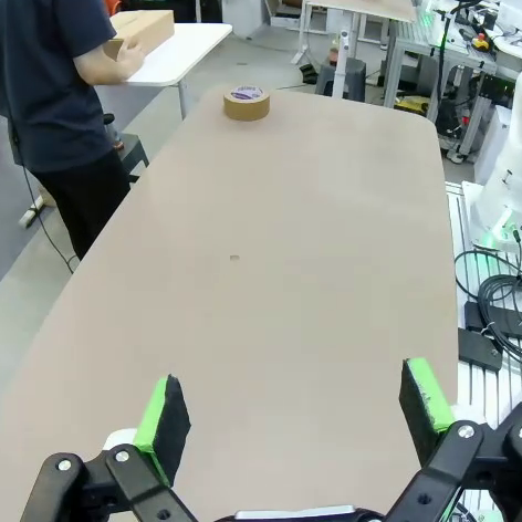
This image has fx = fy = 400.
Does a 20 centimeters opening suffice to grasp the brown tape roll at [244, 103] across its width?
(A) Yes
(B) No

(A) Yes

So how far away from us is the brown tape roll at [244, 103] in this picture?
(A) 150 centimeters
(B) 86 centimeters
(C) 264 centimeters

(B) 86 centimeters

